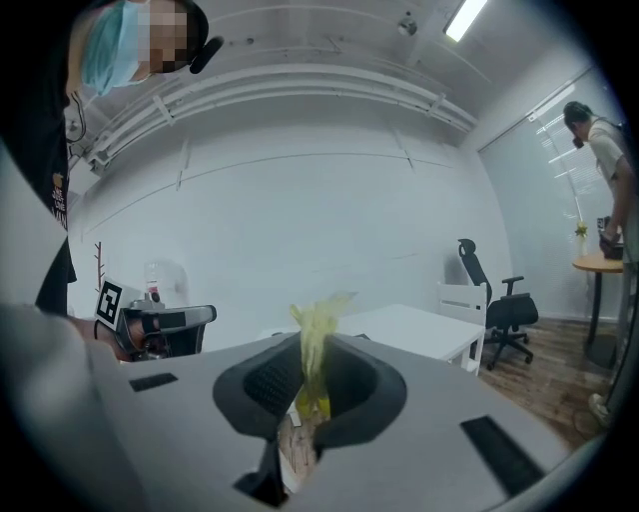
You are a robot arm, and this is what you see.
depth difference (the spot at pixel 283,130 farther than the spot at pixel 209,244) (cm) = 21.0
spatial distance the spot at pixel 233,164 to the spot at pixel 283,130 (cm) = 63.7
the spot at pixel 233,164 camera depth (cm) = 118.4
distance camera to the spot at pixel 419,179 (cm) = 138.7
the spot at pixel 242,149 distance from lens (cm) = 121.4
